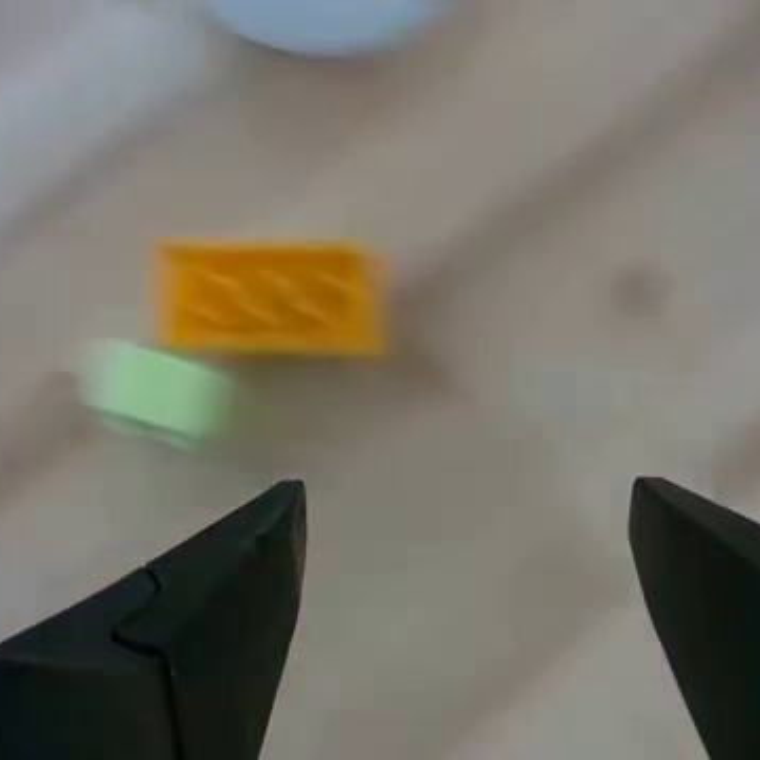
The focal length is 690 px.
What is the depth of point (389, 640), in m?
0.217
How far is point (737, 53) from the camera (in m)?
0.235
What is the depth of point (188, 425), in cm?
18.8
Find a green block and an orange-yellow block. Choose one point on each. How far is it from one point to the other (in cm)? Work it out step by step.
Green block: at (150, 389), depth ≈ 19.0 cm
Orange-yellow block: at (254, 296), depth ≈ 20.4 cm
Difference in the image plane ≈ 3.8 cm
Depth difference = 20.4 − 19.0 = 1.4 cm
Distance = √(difference in the image plane² + depth difference²) = √(3.8² + 1.4²) = 4.0 cm
